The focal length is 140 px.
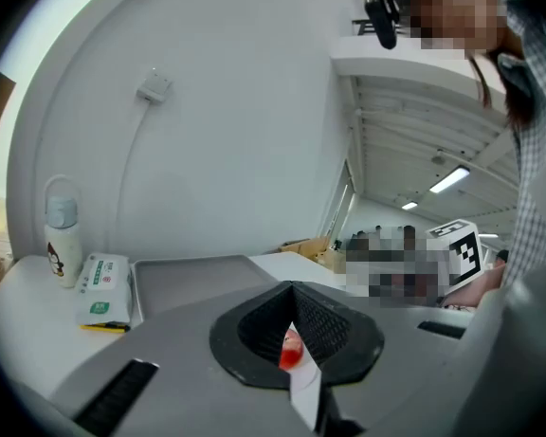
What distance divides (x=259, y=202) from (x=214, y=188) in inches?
11.66

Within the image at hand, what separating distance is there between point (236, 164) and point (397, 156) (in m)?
2.95

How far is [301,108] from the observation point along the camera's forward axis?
2.586 feet

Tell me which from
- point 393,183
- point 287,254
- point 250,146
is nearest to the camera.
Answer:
point 250,146

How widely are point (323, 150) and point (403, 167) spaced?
2.36 m

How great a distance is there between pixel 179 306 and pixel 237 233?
0.52 metres

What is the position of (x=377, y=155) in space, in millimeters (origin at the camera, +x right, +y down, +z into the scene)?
(2085, -1264, 2276)

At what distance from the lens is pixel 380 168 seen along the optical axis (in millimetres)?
2631

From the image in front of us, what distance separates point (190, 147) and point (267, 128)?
407 millimetres

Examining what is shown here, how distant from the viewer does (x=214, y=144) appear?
0.51 meters

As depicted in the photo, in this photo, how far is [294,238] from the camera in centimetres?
136.4

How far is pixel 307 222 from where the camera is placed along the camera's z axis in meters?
1.50

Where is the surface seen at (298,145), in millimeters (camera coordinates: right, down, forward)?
(167, -505, 904)

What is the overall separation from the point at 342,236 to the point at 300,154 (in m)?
4.00

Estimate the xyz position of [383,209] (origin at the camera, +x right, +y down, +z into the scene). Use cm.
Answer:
(349.8, -25.3, 376.7)

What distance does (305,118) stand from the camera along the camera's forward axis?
33.77 inches

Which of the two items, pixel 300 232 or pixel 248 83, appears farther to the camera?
pixel 300 232

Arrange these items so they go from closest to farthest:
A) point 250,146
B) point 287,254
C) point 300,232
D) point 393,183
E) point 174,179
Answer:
point 174,179 → point 250,146 → point 287,254 → point 300,232 → point 393,183

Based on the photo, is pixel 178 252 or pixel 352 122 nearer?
pixel 178 252

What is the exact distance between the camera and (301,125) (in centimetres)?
85.7

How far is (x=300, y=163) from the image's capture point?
1002 mm

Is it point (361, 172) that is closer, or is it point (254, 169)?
point (254, 169)

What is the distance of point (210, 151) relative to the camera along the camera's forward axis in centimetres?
50.4
